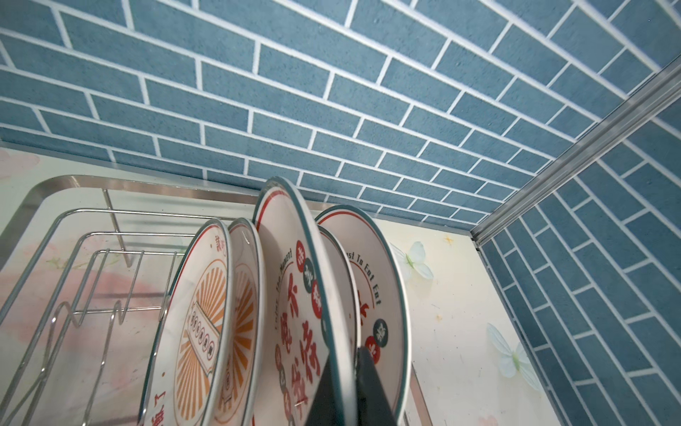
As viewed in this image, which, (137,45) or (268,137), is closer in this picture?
(137,45)

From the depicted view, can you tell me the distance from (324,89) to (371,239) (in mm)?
244

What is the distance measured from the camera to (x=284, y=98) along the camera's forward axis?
33.2cm

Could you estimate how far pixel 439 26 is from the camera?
0.291 m

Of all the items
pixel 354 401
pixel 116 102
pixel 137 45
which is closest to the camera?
pixel 354 401

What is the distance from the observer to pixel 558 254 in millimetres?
493

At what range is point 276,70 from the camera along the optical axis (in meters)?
0.305

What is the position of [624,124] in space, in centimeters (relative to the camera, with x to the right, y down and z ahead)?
(48.6, -16.3, 41.8)

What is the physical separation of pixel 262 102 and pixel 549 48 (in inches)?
15.63

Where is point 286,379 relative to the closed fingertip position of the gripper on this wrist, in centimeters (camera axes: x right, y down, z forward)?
(-3.0, 2.4, 2.8)

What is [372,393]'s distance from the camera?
69 millimetres

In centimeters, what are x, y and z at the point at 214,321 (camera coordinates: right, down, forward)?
(-9.5, 6.6, 17.2)

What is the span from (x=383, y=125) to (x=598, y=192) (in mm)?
431

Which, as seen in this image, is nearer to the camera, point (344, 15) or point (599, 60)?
point (344, 15)

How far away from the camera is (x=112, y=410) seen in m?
0.217

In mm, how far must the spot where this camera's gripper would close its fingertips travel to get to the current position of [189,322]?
174

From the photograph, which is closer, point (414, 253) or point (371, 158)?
point (371, 158)

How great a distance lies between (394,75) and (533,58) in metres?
0.196

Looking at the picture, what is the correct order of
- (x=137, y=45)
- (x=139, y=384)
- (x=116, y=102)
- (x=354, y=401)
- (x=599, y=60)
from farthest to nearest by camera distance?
(x=599, y=60) > (x=116, y=102) > (x=137, y=45) > (x=139, y=384) > (x=354, y=401)

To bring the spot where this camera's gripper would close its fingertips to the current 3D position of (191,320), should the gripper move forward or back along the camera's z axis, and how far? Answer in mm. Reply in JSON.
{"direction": "forward", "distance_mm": 107}

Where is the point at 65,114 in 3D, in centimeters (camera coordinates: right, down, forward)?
(-37.0, -13.5, 31.5)

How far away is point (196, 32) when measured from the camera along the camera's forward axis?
267 mm

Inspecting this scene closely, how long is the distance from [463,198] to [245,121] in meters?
0.467

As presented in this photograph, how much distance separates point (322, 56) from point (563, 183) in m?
0.537

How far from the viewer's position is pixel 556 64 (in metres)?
0.342

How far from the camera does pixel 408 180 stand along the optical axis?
481 mm

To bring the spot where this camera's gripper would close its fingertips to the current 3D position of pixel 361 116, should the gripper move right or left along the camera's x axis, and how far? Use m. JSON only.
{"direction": "right", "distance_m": 0.024}
